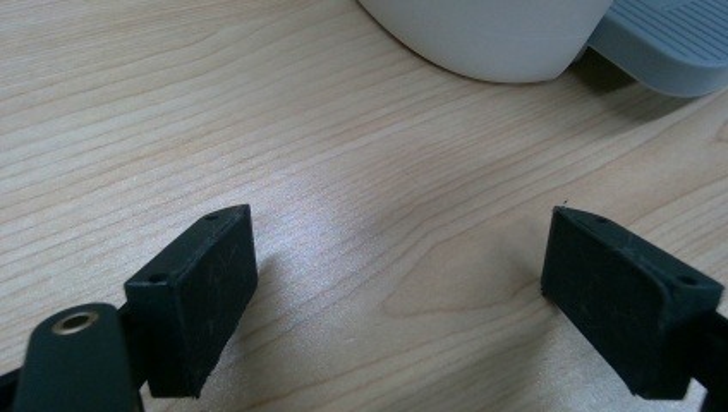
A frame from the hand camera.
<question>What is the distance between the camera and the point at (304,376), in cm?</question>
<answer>Roughly 9cm</answer>
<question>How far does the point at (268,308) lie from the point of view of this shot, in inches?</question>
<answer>Roughly 4in</answer>
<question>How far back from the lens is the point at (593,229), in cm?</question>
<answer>Roughly 7cm</answer>
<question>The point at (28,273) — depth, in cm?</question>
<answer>Roughly 10cm</answer>
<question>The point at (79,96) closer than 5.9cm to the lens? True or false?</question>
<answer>False</answer>
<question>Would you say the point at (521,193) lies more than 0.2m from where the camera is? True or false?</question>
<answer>False</answer>
